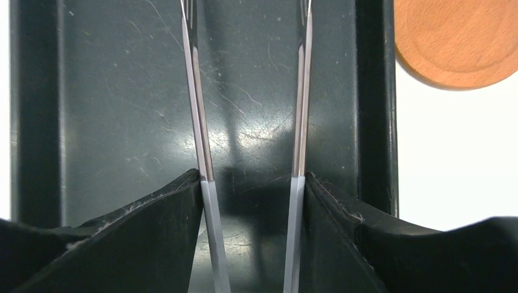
you're the gripper. is the black tray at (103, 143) less than 80 millimeters from your fingertips? No
